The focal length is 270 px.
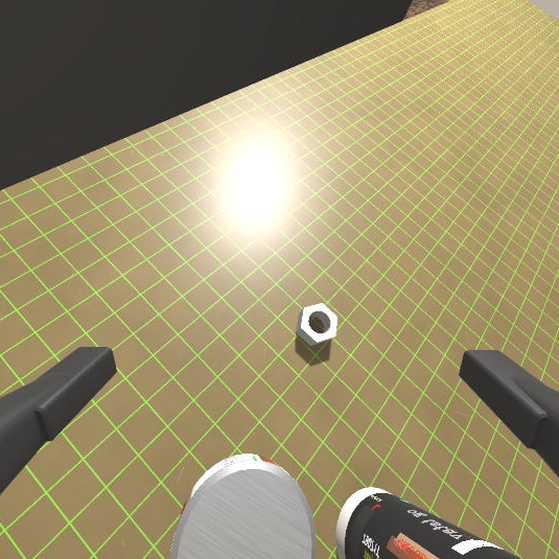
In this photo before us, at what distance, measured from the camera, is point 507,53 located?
2.068 ft

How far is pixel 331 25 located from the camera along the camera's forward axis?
780 millimetres

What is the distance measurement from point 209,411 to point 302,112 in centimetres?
38.6

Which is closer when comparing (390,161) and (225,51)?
(390,161)

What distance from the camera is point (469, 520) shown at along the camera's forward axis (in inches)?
8.56

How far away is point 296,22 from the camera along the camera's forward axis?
2.215 ft

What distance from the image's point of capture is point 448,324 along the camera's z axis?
0.29m

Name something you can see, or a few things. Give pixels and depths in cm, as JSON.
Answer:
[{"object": "nut", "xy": [323, 317], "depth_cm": 25.4}, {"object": "can", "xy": [245, 523], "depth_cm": 15.9}]

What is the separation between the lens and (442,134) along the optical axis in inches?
17.27

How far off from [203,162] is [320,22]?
719 mm

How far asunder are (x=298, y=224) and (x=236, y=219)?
0.220 feet

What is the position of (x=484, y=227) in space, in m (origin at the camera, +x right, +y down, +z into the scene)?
(0.273, -0.069, 0.368)

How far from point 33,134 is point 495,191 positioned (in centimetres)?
71.0

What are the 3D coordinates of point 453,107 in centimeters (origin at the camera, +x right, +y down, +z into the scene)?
(30.1, -29.8, 48.1)

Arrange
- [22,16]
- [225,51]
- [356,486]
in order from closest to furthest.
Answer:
[356,486] → [22,16] → [225,51]

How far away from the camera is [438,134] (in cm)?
43.6

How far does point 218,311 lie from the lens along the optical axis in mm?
244

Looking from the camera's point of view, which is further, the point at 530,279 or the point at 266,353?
the point at 530,279
